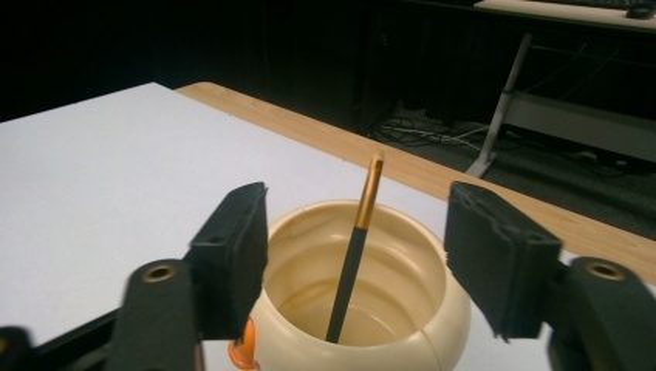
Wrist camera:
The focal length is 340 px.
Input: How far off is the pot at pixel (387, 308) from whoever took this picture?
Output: about 210mm
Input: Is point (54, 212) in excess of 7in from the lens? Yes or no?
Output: yes
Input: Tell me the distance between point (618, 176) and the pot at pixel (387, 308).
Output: about 2063mm
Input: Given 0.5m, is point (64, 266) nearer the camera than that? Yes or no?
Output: yes
